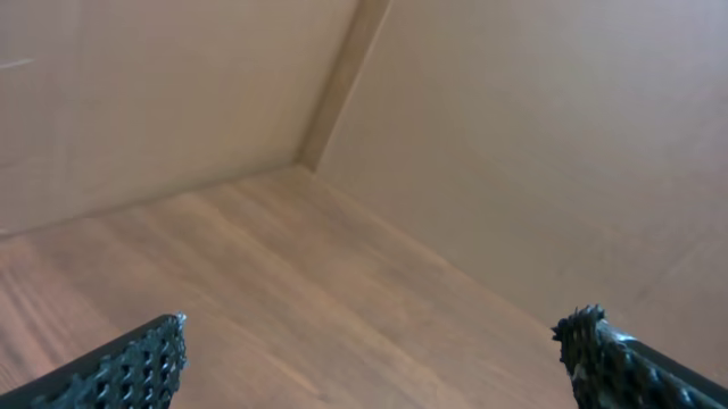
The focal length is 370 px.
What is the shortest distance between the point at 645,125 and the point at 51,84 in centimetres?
96.6

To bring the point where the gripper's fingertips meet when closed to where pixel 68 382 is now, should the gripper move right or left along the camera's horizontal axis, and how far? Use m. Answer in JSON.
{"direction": "left", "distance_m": 0.051}

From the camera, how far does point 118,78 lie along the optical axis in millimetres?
510

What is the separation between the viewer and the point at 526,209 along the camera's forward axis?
0.843 meters

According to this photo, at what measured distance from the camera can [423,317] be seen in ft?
2.355

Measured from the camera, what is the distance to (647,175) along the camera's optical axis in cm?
73.0

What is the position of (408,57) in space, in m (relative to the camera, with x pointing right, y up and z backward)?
(0.102, 0.352, -0.873)

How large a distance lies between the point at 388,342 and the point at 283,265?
0.230 m

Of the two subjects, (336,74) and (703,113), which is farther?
(336,74)

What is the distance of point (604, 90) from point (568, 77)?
7.2 cm

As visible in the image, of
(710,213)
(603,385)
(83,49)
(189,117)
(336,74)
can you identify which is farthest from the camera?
(336,74)

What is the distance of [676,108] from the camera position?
27.01 inches

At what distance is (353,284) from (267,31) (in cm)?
51.0

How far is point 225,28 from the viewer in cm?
61.5

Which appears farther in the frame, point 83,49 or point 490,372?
point 490,372

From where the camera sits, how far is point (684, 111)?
68.2 centimetres

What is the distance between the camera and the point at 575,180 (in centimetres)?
78.6

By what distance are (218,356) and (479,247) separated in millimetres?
644

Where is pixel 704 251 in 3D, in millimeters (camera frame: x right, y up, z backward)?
(668, -90, -721)

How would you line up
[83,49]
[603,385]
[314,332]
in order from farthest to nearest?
[314,332] > [83,49] > [603,385]

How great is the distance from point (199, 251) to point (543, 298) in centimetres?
75.7

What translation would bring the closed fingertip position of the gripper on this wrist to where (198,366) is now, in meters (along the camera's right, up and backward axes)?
(-0.207, -0.166, -0.361)

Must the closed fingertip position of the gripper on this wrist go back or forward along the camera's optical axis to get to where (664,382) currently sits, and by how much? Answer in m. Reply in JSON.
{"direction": "back", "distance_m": 0.030}

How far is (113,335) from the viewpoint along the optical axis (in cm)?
44.4

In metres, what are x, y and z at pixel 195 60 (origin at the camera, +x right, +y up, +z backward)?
(-0.278, 0.237, -0.599)

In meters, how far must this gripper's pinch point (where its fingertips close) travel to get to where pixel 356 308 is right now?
0.586
